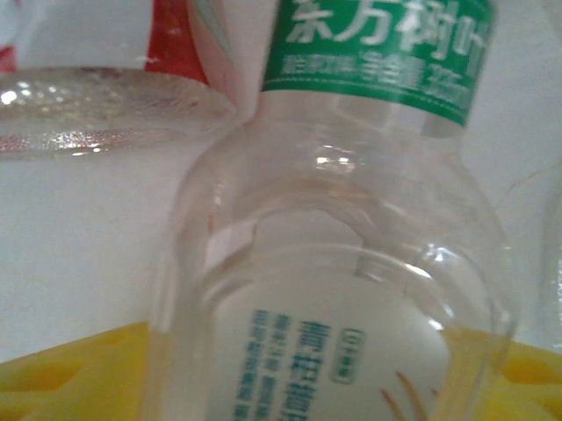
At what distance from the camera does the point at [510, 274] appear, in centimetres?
The point at [510, 274] sits about 10.1 cm away.
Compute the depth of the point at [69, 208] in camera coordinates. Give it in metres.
It's 0.102 m away.
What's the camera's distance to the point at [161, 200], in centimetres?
10.2 cm, roughly.
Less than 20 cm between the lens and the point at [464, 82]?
yes
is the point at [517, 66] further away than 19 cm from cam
no
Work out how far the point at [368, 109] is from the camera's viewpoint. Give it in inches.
The depth is 3.6 in.
